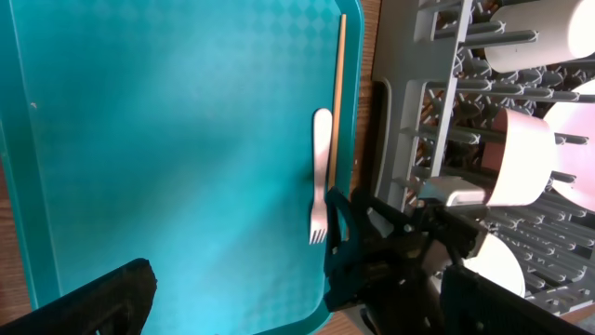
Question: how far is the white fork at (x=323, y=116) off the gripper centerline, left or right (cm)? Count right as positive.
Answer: 2.7

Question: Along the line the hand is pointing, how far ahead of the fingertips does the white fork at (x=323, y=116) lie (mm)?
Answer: 243

